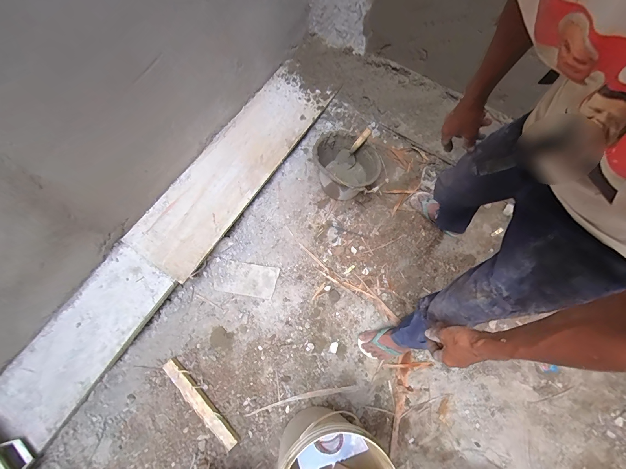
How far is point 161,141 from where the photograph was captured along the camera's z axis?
120.9cm

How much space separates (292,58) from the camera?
1.638 m

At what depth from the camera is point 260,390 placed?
3.631 feet

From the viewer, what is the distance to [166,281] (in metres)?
1.186

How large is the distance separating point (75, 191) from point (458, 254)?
60.46 inches

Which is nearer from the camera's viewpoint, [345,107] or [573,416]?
[573,416]

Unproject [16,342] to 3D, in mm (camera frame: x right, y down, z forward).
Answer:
(-1140, 415, 1062)

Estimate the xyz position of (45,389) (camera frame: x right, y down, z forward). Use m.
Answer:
(-1.034, 0.597, 1.065)

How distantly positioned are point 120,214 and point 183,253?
305 millimetres

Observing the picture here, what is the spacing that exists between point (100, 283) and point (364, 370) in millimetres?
1166

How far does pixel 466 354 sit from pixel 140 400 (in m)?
1.229

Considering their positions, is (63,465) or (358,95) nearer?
(63,465)

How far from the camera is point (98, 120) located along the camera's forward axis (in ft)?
2.896

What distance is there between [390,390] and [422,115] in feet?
4.285

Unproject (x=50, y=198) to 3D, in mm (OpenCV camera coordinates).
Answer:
(-873, -120, 917)

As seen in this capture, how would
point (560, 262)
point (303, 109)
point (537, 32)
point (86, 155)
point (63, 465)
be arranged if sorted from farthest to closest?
point (303, 109)
point (63, 465)
point (86, 155)
point (560, 262)
point (537, 32)

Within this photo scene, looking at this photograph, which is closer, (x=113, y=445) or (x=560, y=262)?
(x=560, y=262)

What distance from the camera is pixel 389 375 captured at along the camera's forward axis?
107.9 cm

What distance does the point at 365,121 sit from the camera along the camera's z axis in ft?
4.904

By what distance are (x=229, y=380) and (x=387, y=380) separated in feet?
2.087

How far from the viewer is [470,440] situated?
0.975 metres

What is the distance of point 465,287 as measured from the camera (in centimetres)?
60.3

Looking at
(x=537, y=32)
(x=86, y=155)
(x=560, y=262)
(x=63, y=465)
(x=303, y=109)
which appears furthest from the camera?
(x=303, y=109)
